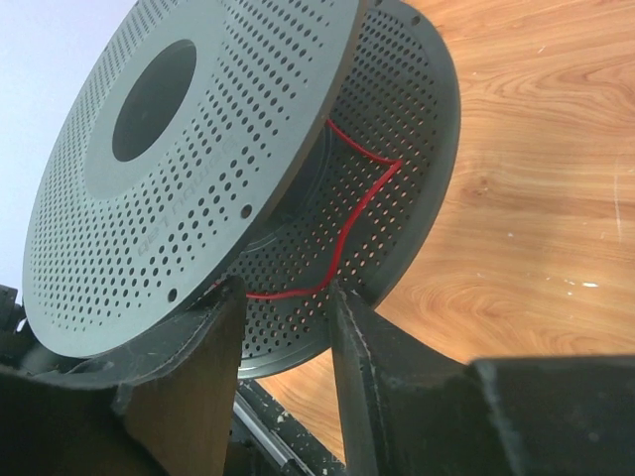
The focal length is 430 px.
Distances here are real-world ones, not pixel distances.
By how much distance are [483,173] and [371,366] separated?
347 millimetres

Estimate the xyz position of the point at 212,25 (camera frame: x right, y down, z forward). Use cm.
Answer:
(-3.7, -7.6, 15.0)

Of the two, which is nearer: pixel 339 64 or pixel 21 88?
pixel 339 64

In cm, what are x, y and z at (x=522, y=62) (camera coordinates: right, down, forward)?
(18.6, -15.9, 38.8)

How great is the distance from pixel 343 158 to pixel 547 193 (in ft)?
0.78

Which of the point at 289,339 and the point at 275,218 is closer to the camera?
the point at 289,339

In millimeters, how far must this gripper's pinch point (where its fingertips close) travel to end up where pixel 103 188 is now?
80

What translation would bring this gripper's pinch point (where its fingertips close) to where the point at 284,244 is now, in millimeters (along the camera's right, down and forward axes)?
(-3, -15, 18)

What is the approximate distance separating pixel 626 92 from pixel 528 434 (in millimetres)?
370

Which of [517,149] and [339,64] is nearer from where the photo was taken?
[339,64]

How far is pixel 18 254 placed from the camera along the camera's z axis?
561 millimetres

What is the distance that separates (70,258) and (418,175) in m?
0.13

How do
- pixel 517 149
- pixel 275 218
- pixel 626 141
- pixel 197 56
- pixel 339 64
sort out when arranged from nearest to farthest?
pixel 339 64, pixel 197 56, pixel 275 218, pixel 626 141, pixel 517 149

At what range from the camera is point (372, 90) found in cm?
16.5

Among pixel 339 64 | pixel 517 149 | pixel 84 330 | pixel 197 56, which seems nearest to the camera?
pixel 339 64

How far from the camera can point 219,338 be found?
107mm

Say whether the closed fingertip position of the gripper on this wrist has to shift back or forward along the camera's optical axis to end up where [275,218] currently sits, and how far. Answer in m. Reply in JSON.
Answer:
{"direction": "forward", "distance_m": 0.023}

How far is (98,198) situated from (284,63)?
9.2 centimetres

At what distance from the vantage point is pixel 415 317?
383mm

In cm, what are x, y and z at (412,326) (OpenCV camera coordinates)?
(8.4, 7.9, 38.2)

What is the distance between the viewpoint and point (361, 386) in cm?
8.1

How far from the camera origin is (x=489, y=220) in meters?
0.36

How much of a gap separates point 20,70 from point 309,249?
1.886 feet

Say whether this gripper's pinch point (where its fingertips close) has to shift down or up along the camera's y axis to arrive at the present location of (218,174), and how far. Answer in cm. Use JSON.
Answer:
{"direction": "up", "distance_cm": 3.4}

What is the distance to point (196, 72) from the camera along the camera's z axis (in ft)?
0.47

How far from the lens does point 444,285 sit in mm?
370

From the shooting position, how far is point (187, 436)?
0.260 ft
